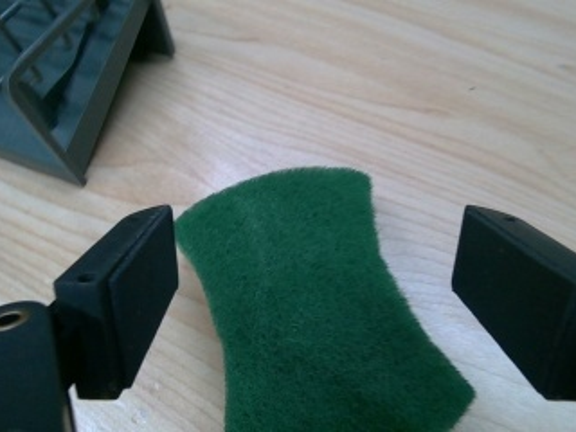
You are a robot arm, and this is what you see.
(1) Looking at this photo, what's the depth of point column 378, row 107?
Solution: ~19.7 centimeters.
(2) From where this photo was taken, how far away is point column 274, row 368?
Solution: ~11.6 centimeters.
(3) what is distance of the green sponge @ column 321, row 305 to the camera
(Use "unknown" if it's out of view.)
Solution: ~12.3 centimeters.
